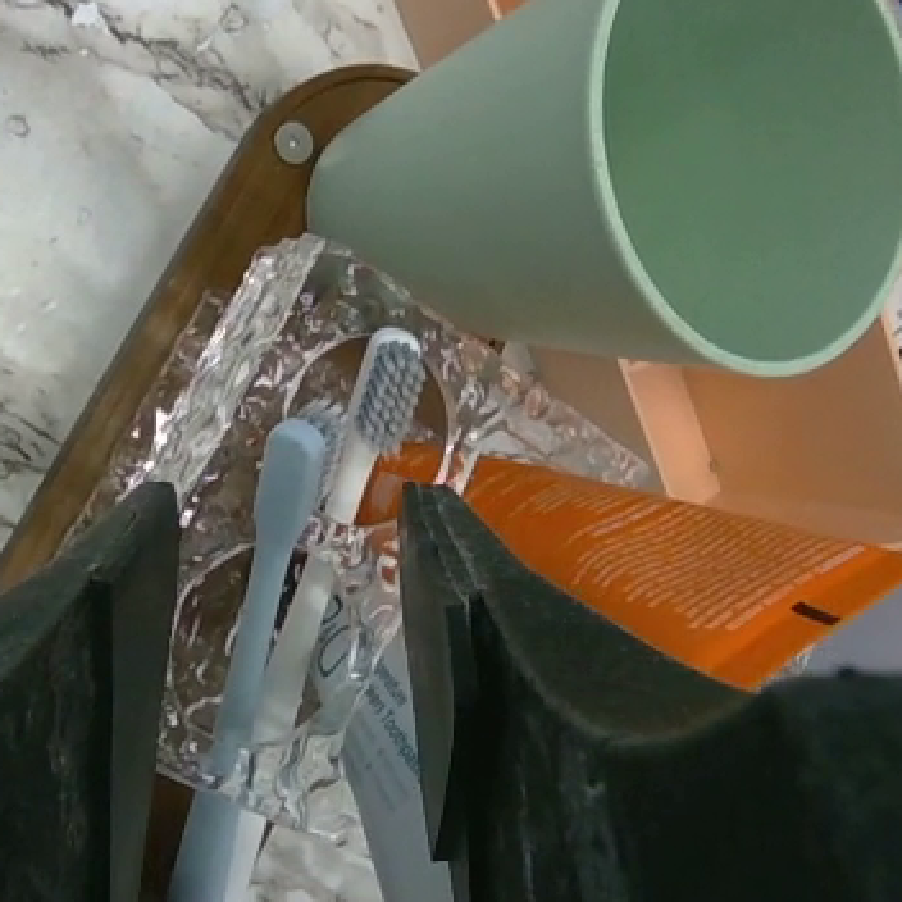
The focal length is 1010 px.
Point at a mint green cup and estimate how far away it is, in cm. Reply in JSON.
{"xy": [664, 165], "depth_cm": 24.1}
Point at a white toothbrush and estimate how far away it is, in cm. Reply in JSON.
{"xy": [390, 380], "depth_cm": 18.8}
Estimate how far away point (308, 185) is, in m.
0.274
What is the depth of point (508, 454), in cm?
21.4
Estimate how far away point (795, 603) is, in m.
0.152
